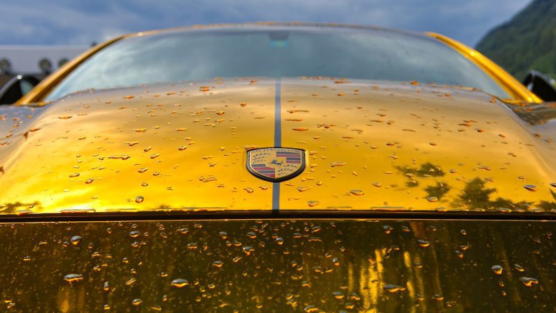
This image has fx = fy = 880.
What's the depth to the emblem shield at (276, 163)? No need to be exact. 30 inches
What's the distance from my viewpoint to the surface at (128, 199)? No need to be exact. 29 inches
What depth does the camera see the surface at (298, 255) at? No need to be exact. 28 inches
